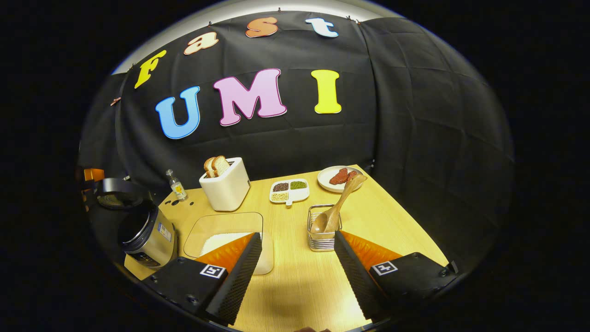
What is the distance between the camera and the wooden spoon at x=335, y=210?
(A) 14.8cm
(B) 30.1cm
(B) 30.1cm
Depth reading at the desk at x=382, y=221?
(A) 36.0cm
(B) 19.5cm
(A) 36.0cm
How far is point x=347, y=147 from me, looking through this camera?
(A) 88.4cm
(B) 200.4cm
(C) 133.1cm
(A) 88.4cm
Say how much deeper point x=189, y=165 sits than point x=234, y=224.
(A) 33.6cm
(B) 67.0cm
(A) 33.6cm
